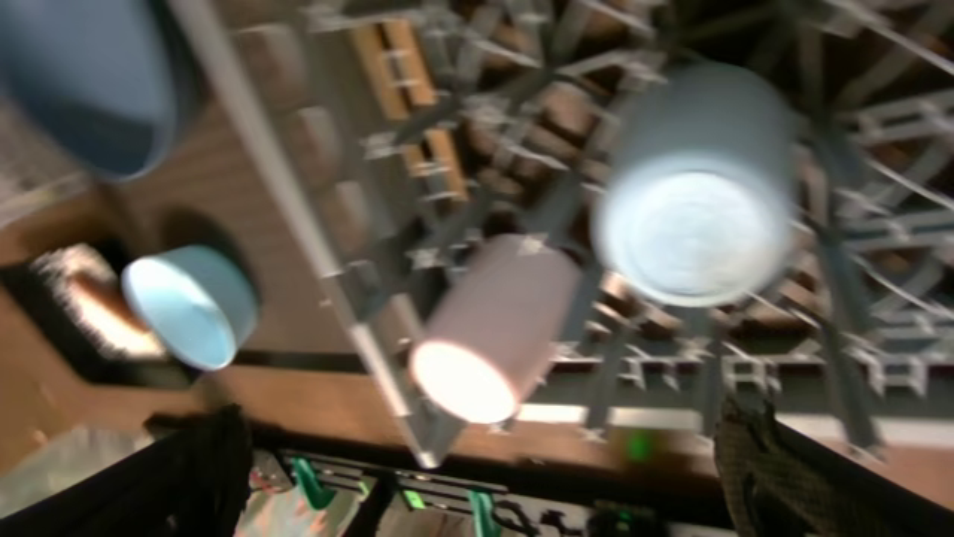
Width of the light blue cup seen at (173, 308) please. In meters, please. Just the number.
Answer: 0.103
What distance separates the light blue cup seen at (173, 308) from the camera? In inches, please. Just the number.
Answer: 18.7
